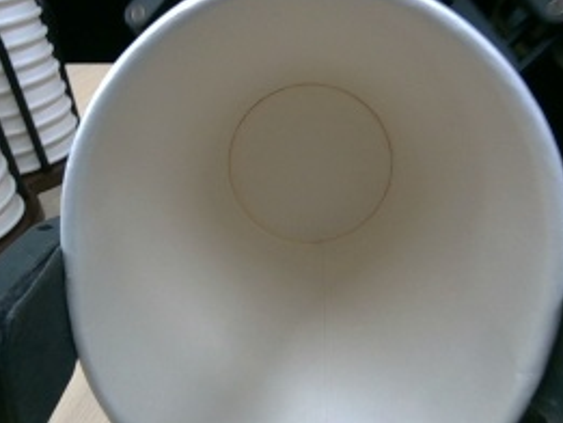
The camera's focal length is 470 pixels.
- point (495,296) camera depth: 3.2 inches
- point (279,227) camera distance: 6.5 inches
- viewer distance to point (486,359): 3.2 inches
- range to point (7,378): 2.4 inches
